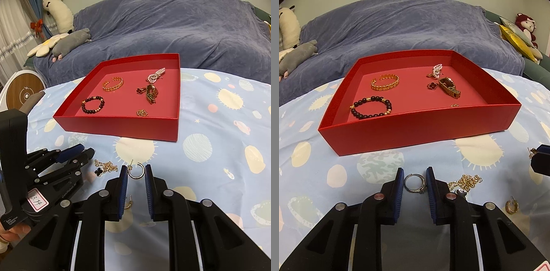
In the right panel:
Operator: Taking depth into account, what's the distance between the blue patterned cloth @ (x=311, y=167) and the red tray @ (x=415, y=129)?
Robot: 0.146 metres
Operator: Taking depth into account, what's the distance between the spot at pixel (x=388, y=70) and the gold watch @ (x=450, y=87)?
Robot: 0.168 metres
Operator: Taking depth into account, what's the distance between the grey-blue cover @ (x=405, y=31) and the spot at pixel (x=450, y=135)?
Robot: 1.033 metres
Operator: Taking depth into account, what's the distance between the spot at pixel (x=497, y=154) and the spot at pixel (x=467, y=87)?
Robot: 0.156 metres
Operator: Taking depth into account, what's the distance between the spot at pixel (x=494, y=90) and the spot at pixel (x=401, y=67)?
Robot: 0.224 metres
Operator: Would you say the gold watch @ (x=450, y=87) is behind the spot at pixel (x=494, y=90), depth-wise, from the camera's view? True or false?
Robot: true
